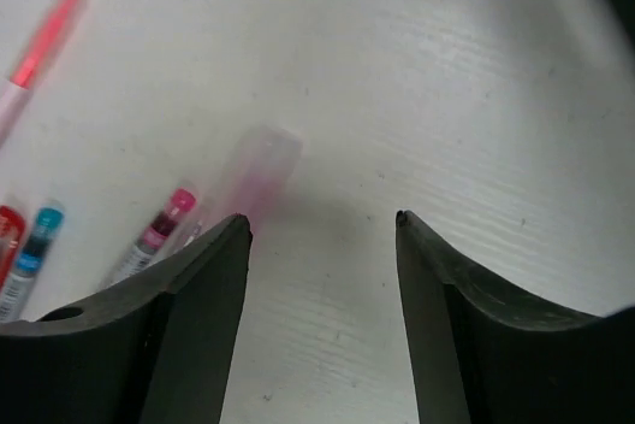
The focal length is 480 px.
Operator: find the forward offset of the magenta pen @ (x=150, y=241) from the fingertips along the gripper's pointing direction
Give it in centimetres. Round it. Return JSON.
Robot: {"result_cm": 2}
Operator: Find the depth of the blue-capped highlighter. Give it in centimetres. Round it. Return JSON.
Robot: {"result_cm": 20}
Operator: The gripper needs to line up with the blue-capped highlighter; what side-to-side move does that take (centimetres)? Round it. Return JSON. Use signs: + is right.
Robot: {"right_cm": -13}
